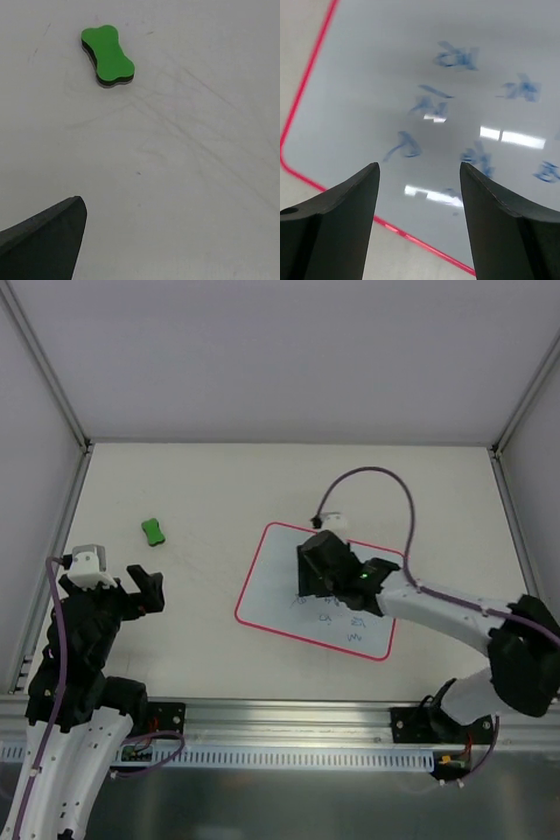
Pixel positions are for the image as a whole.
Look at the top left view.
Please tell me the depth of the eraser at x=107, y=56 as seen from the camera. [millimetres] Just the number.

407

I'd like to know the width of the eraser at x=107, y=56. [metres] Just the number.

0.036

